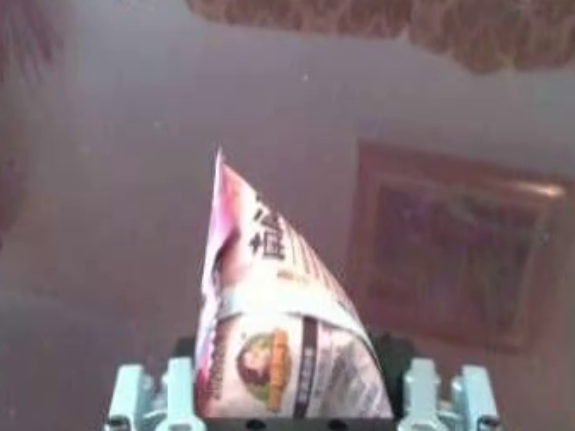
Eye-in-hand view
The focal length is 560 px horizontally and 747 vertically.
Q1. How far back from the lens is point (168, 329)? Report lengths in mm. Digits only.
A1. 252

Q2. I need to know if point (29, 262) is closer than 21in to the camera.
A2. Yes.

